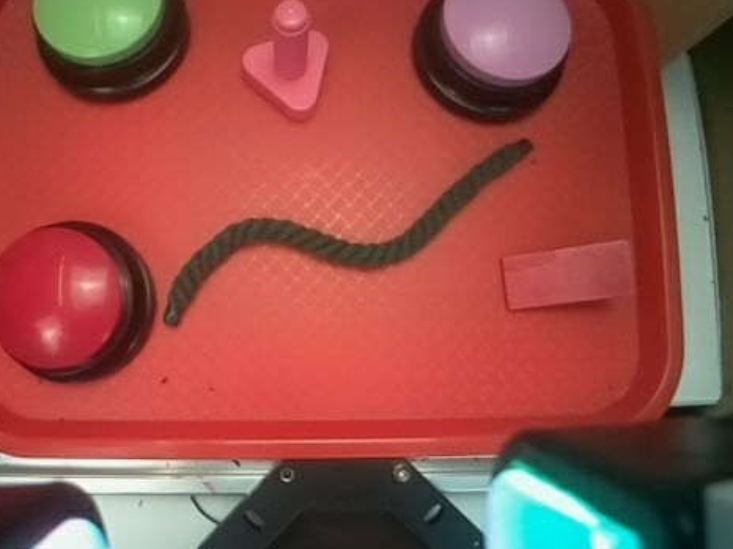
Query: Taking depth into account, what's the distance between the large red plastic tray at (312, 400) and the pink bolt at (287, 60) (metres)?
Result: Roughly 0.180 m.
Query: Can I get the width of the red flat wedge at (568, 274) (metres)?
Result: It measures about 0.030 m.
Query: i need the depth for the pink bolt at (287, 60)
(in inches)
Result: It's 10.4 in away.
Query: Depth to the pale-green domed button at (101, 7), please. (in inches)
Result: The camera is 10.1 in from the pale-green domed button at (101, 7).
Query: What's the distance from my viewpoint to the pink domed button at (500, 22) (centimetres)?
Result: Somewhere near 26.4 cm.
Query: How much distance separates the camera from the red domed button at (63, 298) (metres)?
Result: 0.243 m.
